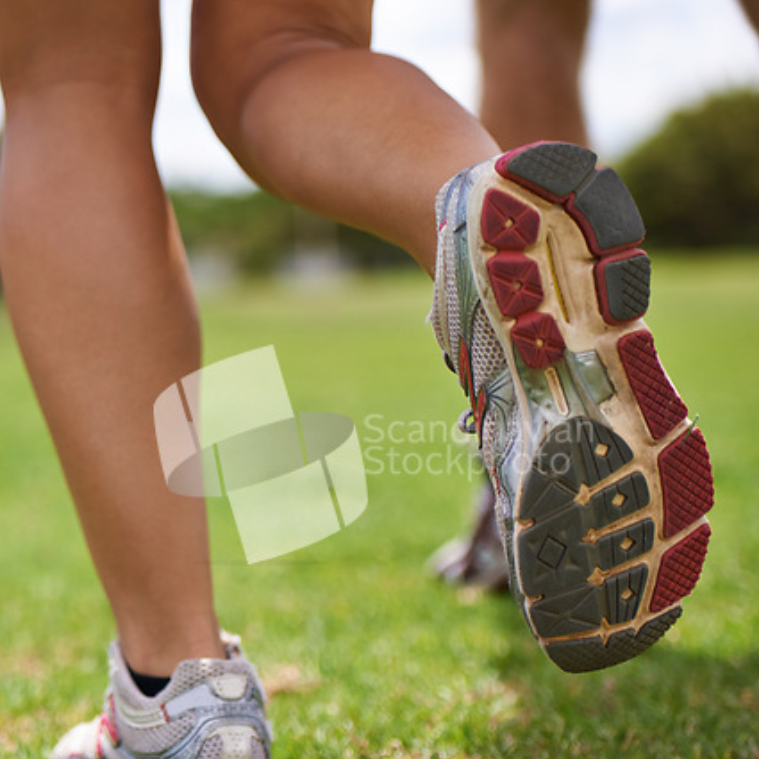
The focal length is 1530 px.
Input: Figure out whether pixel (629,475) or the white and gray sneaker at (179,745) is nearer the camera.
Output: Pixel (629,475).
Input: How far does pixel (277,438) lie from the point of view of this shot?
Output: 1080 millimeters.
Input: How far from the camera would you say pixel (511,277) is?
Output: 773 millimeters.
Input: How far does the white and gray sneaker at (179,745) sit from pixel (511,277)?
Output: 349 millimeters.
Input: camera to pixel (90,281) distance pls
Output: 898 millimeters.
